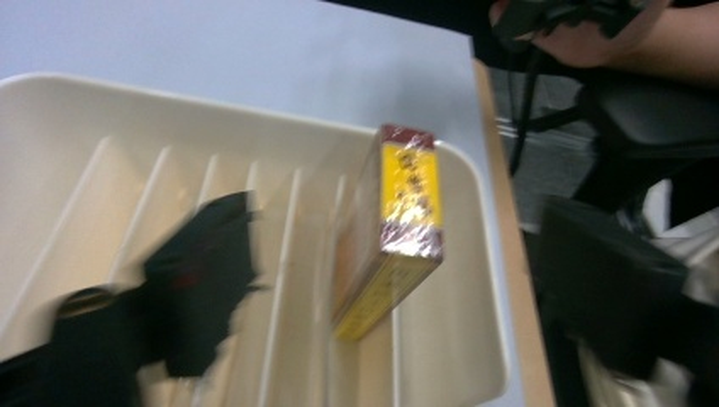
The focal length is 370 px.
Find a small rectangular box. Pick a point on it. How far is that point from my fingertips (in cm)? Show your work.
Where the fingertips would meet: at (391, 228), depth ≈ 11.4 cm
Small rectangular box: at (390, 239), depth ≈ 12.5 cm
Forward = object depth − fingertip depth = 12.5 − 11.4 = 1.1 cm
Right of the fingertips ≈ 0.1 cm
Down from the fingertips ≈ 0.5 cm
Distance = √(forward² + right² + down²) = √(1.1² + 0.1² + 0.5²) = 1.2 cm
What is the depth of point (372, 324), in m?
0.193
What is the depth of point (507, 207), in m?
0.322
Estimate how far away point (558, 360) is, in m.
0.291
